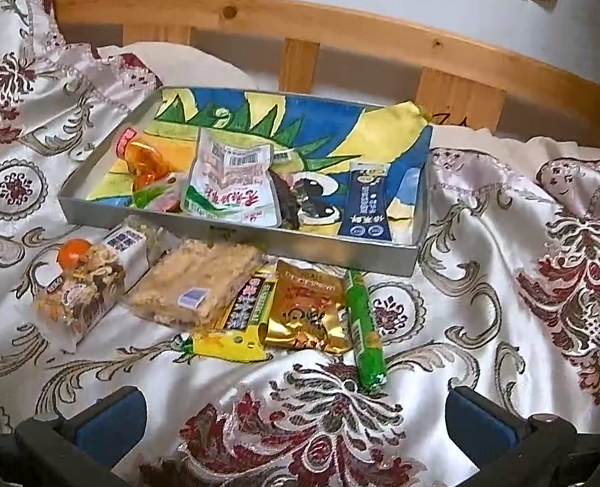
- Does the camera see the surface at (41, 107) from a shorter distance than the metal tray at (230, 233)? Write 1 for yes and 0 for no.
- 0
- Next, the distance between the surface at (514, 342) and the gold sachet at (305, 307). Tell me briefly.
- 0.156m
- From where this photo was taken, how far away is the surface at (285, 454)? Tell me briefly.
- 0.221m.
